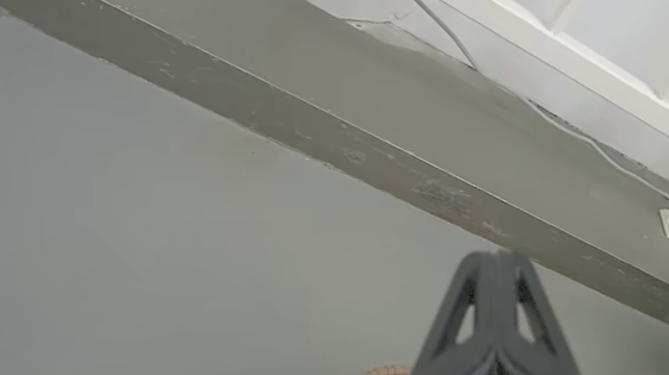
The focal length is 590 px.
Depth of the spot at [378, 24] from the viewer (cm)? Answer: Roughly 97.4 cm.
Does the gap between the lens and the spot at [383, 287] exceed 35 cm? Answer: Yes.
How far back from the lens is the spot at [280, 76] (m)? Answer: Roughly 0.763 m.
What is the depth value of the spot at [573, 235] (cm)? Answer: Roughly 76.7 cm.
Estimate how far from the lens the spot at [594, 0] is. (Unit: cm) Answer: Roughly 91.5 cm.
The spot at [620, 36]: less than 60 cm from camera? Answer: No.
